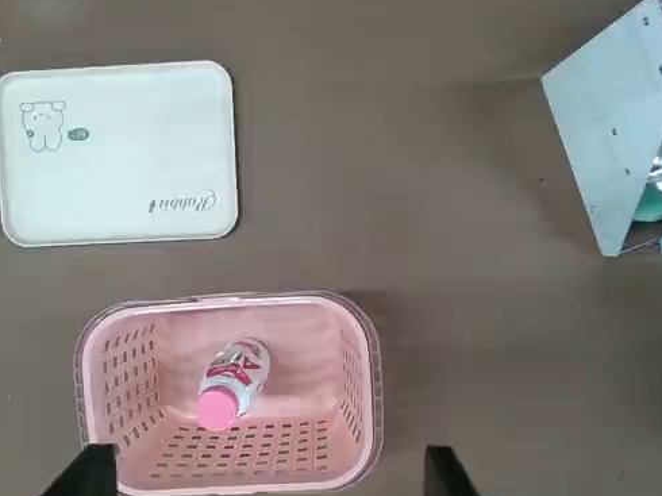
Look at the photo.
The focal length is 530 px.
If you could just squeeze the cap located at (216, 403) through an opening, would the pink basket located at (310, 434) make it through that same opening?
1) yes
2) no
2
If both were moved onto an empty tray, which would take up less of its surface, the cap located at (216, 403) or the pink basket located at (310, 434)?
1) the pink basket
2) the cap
2
